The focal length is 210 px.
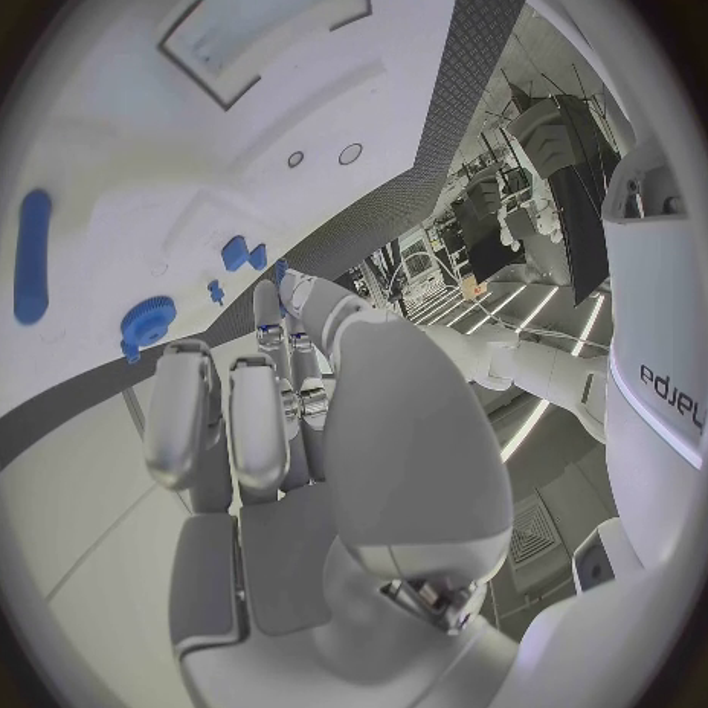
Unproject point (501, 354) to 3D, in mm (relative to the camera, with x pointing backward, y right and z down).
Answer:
(-371, 310, 1)

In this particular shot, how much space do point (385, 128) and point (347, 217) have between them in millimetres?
153

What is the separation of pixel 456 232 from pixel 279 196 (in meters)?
3.495

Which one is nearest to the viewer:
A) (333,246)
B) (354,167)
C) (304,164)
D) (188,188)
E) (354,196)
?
(188,188)

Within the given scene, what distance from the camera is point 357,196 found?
21.7cm

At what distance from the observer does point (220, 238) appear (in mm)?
143

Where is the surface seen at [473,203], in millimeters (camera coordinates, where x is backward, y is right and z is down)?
(-1589, 1157, -1153)

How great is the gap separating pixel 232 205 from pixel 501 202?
231.3cm

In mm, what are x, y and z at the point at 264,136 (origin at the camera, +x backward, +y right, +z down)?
(-86, -50, -101)

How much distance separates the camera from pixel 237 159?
0.089m

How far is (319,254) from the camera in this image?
35.3 centimetres

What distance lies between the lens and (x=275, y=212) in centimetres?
16.1

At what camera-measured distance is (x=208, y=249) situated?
143 millimetres

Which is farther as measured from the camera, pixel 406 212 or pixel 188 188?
pixel 406 212

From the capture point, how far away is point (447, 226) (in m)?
2.864

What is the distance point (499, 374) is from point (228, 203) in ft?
1.610

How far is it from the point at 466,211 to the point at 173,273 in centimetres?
317.2

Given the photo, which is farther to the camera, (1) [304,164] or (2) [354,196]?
(2) [354,196]

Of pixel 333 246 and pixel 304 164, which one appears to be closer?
pixel 304 164

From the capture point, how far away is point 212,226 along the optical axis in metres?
0.124

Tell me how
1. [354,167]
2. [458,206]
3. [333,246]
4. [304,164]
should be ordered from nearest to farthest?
1. [304,164]
2. [354,167]
3. [333,246]
4. [458,206]

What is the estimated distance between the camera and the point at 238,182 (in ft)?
0.345

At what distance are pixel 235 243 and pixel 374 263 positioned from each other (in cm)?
67.8
